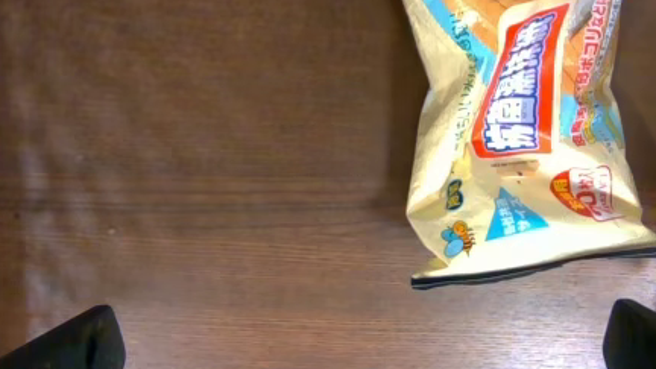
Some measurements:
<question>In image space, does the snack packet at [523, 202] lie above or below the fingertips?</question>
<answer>The snack packet at [523, 202] appears above the fingertips in the shot.</answer>
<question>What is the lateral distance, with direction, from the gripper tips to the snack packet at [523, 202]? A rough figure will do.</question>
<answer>Something like 3 inches to the right.</answer>
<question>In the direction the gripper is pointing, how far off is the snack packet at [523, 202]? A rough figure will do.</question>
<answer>Approximately 6 inches.</answer>
